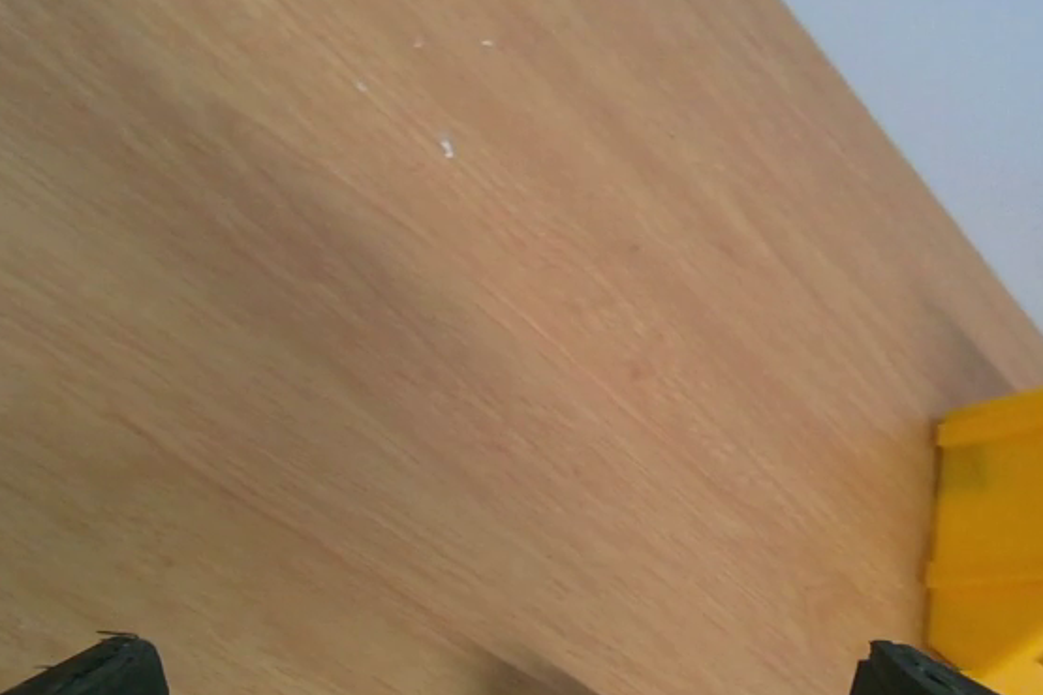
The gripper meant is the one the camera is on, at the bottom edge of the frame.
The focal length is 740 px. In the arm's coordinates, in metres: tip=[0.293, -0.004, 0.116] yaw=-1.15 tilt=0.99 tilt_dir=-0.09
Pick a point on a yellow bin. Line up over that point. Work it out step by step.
Yellow bin: pixel (1021, 562)
Where the gripper would land: (246, 690)
Error right in the image ≈ 0.327 m
Error up in the image ≈ 0.060 m
Image right, in the arm's axes = (cos(yaw), sin(yaw)) = (cos(-1.15), sin(-1.15)) = (0.408, -0.913)
Image up, in the arm's axes = (-sin(yaw), cos(yaw)) = (0.913, 0.408)
Move = error right × image right + error up × image up = 0.327 × (0.408, -0.913) + 0.060 × (0.913, 0.408) = (0.188, -0.274) m
Target = tip + move = (0.293, -0.004) + (0.188, -0.274) = (0.481, -0.278) m
Distance to move = √(0.188² + (-0.274)²) = 0.332 m
Lined up already (within 0.02 m)? 0.332 ≥ 0.02, so no
